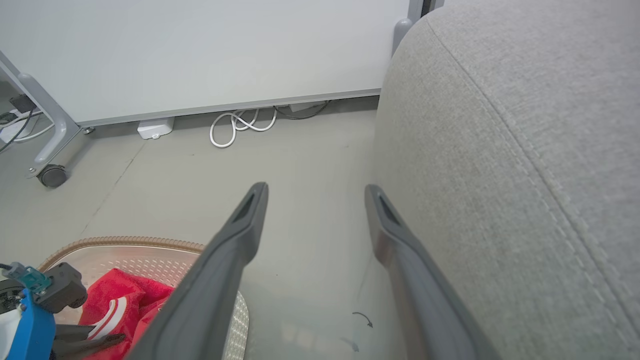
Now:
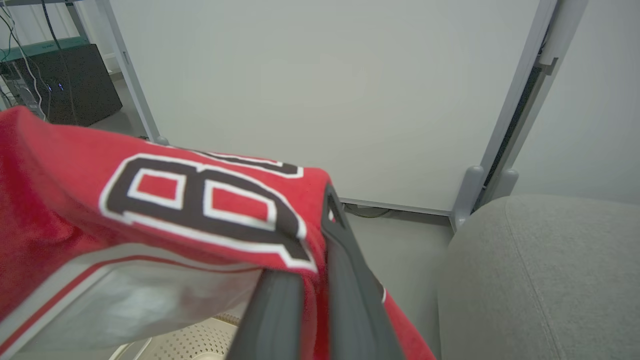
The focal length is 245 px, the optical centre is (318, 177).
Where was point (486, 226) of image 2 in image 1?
[408, 44]
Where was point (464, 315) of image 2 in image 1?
[394, 153]
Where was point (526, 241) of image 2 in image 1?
[451, 30]
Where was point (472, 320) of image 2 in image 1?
[401, 149]
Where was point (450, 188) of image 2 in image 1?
[381, 56]
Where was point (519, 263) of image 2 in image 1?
[444, 54]
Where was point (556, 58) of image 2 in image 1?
out of view
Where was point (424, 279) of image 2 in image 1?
[368, 161]
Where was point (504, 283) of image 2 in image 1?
[429, 83]
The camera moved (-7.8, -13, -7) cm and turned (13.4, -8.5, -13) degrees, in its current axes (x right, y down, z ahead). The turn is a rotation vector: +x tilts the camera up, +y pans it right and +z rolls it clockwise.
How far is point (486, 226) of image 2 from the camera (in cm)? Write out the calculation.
Same point in image 1: (408, 44)
Lens distortion: small
With the camera's turn undone = (408, 44) rotated by (-13.4, 8.5, 13) degrees = (464, 130)
Parallax in y = 130 - 226 = -96 px
Pixels from centre = 130 - 177 = -47 px
Depth = (focal length * move down - pixels from centre * move ahead) / parallax = (245 * (-13) - (-47) * (-7)) / (-96) = (-3185 - 329) / (-96) = -3514 / (-96) = 36.6 cm
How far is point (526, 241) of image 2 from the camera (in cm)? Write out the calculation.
Same point in image 1: (451, 30)
Lens distortion: too large to triangulate
Estimated depth ~ 29.5 cm
